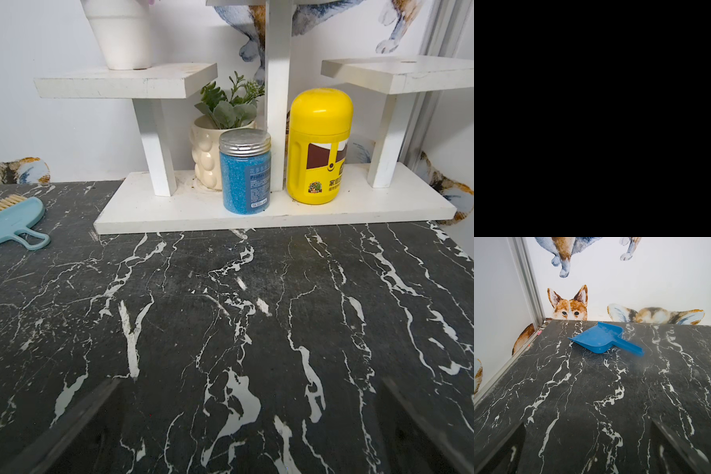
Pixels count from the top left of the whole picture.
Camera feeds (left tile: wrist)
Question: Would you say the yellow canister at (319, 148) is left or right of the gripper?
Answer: Right.

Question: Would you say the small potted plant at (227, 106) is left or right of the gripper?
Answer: Left.

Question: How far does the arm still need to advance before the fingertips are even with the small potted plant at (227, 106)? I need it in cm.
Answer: Roughly 31.6 centimetres.

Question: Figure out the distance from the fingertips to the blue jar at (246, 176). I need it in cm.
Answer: Roughly 24.9 centimetres.

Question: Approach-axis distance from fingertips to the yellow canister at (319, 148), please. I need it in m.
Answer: Roughly 0.258 metres.

